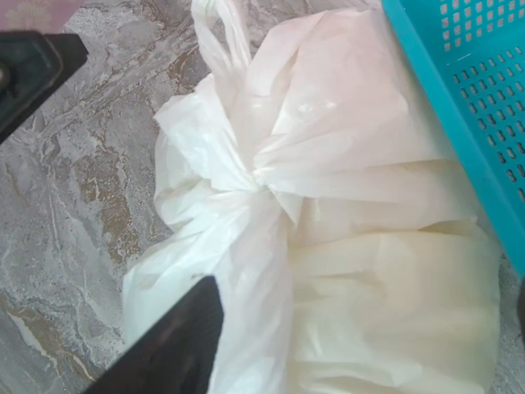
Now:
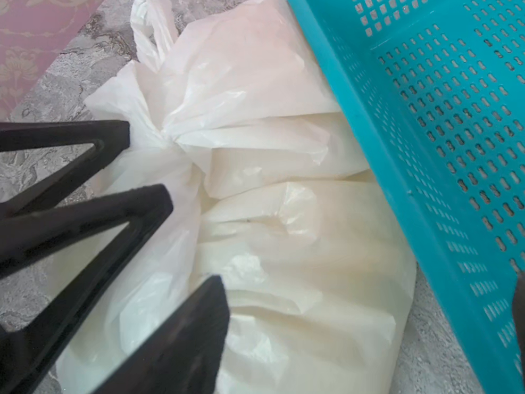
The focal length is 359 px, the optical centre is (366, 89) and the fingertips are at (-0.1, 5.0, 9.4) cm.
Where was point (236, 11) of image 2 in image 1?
[330, 25]
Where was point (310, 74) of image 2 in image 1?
[412, 118]
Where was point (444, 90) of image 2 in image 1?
out of view
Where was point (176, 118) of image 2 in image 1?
[270, 158]
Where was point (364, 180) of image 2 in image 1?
[458, 234]
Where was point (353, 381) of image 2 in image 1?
out of view
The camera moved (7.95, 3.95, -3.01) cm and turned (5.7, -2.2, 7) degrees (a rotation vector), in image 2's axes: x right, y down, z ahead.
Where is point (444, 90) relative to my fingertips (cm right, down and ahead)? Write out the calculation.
Match in image 1: out of view, so can't triangulate
Estimated depth ≈ 31.8 cm
Right of the camera = (x − centre x) × depth ÷ focal length = (444 − 366) × 31.8 ÷ 359 = 6.9 cm
Down from the camera = (y − centre y) × depth ÷ focal length = (90 − 89) × 31.8 ÷ 359 = 0.1 cm
From the fingertips = (right, down, depth) − fingertips = (6.9, 0.1, 31.8) − (-0.1, 5.0, 9.4) = (7.0, -4.9, 22.4) cm
Would closing now pinch that exact spot? no
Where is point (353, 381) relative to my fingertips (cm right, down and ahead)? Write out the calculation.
Match in image 1: out of view, so can't triangulate
Estimated depth ≈ 18.0 cm
Right of the camera ≈ -0.7 cm
Down from the camera ≈ 13.7 cm
From the fingertips = (right, down, depth) − fingertips = (-0.7, 13.7, 18.0) − (-0.1, 5.0, 9.4) = (-0.6, 8.7, 8.6) cm
Would closing now pinch that exact spot? no
